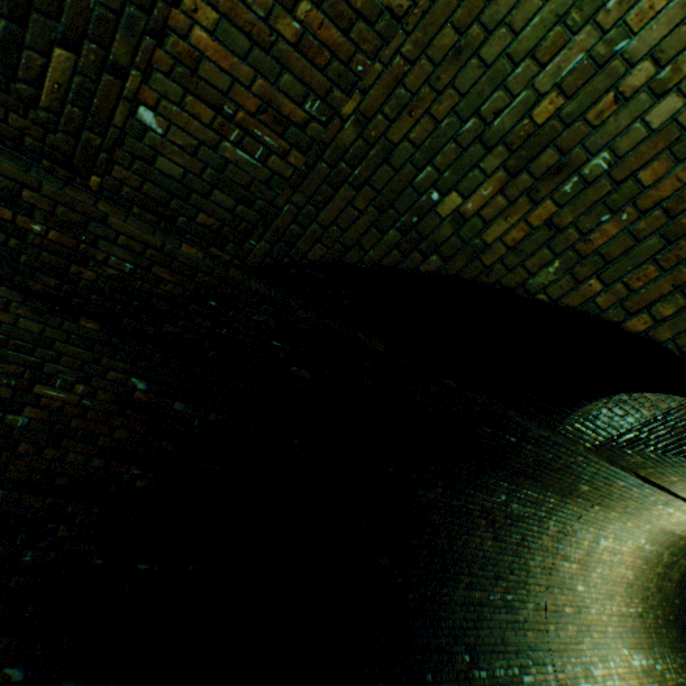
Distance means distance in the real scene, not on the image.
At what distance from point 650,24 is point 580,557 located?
8368mm

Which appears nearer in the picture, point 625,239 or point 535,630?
point 625,239

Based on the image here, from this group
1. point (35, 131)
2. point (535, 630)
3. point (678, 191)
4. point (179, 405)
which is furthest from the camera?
point (535, 630)

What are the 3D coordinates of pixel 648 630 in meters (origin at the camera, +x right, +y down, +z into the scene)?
(6.76, 6.34, 8.79)

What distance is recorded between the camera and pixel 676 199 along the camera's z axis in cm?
188

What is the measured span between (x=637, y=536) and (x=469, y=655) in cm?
503

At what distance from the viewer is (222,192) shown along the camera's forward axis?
97.1 inches

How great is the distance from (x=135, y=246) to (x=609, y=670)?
10.1 m

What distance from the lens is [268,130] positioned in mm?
2232

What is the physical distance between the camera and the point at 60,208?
2355 millimetres

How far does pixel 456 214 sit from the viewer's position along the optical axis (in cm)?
234

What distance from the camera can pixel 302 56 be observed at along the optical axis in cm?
201

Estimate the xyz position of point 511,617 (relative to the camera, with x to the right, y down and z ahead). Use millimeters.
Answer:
(2614, 4240, 6246)

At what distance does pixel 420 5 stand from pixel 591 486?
644 cm

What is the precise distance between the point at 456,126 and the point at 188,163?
1.44 metres

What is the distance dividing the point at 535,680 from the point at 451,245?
701cm

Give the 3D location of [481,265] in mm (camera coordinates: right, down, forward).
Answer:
(803, -443, 2392)

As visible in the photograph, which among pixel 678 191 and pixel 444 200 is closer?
pixel 678 191

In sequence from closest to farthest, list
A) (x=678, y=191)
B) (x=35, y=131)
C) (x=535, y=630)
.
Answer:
(x=678, y=191) < (x=35, y=131) < (x=535, y=630)

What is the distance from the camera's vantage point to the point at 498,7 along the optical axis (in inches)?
73.1

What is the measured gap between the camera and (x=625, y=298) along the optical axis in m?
2.05

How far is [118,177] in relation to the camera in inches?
93.1

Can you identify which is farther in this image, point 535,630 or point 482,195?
point 535,630
